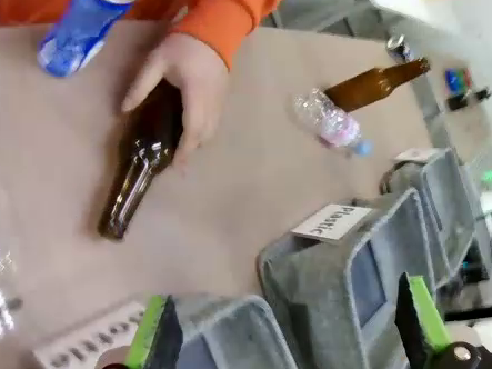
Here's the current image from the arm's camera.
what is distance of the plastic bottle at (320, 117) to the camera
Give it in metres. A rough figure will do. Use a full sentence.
The camera sees the plastic bottle at (320, 117) at a depth of 0.62 metres.

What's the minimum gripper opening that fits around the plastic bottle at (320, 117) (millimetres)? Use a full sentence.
From the image, the width of the plastic bottle at (320, 117) is estimated at 55 millimetres.

